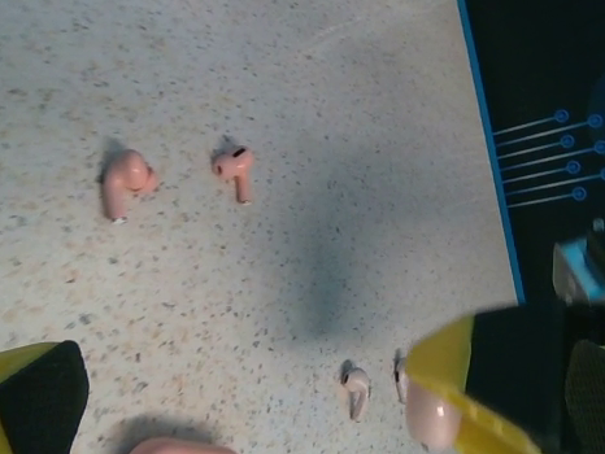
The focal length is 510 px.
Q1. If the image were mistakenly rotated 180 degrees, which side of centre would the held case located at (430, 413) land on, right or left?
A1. left

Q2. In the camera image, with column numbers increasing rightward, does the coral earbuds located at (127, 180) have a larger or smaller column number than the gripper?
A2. smaller

